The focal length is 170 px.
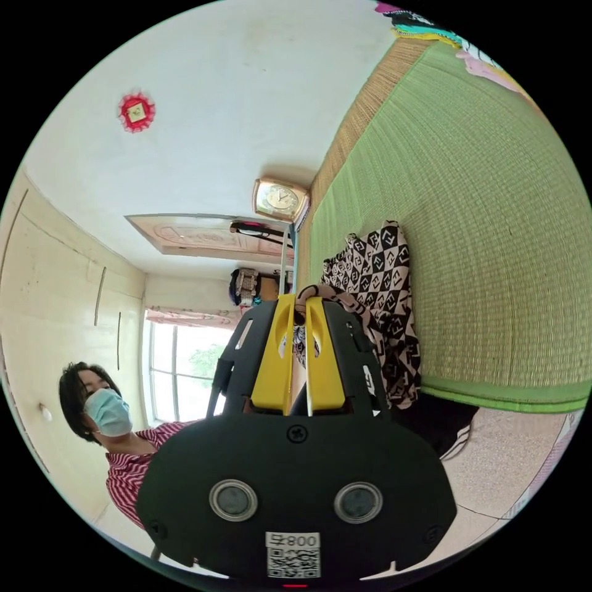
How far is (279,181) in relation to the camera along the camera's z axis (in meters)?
0.988

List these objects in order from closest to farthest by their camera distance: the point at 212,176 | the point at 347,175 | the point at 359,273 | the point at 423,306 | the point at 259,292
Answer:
the point at 423,306 < the point at 359,273 < the point at 347,175 < the point at 212,176 < the point at 259,292

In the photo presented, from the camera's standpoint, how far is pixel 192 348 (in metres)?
3.145

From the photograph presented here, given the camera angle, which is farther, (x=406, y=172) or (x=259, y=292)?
(x=259, y=292)

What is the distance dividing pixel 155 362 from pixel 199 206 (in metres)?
3.638

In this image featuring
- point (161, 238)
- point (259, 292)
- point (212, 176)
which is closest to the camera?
point (212, 176)

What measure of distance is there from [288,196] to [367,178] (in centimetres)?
80.8

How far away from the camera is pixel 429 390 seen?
0.215 meters

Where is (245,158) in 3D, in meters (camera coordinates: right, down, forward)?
(-0.330, -0.881, 0.833)

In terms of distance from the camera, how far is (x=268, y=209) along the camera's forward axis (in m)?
1.262

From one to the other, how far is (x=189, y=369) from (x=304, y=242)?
3598mm

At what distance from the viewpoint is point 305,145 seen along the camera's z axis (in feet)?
2.457

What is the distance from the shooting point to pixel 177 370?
301.2 centimetres

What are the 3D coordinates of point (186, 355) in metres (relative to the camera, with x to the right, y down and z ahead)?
(-2.373, 1.178, 3.094)

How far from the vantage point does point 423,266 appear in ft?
0.883

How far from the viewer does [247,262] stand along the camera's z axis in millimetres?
2479

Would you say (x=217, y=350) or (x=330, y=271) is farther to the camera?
(x=217, y=350)

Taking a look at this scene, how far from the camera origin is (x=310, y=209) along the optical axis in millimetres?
1063

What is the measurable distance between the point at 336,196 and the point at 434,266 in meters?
0.593

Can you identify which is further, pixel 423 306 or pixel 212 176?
pixel 212 176

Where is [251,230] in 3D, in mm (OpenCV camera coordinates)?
(-443, -654, 1529)

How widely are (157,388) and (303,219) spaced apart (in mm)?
4550

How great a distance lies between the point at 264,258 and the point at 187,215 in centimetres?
129.9
